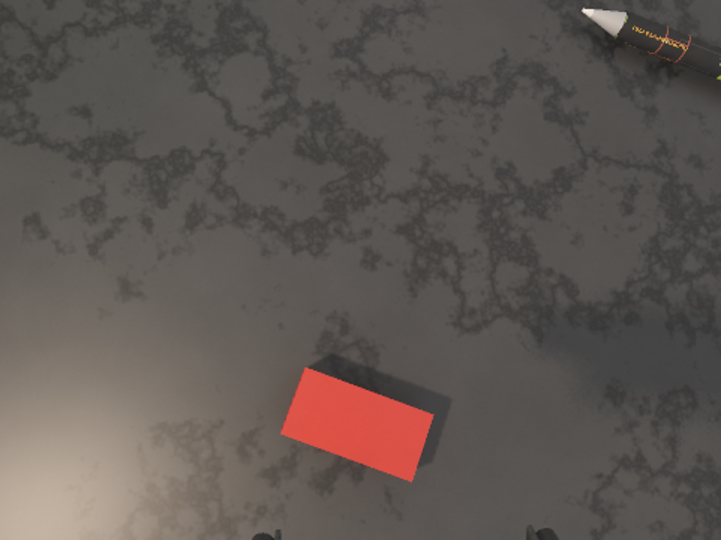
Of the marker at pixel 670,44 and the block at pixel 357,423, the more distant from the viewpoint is the marker.
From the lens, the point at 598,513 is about 29.1cm away.
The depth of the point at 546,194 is 31.6cm.
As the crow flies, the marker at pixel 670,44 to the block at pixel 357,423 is 24.6cm.
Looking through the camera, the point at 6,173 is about 28.8cm away.
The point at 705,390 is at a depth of 30.7cm.
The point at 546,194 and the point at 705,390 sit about 12.0cm from each other.
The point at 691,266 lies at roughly 31.8cm from the camera.
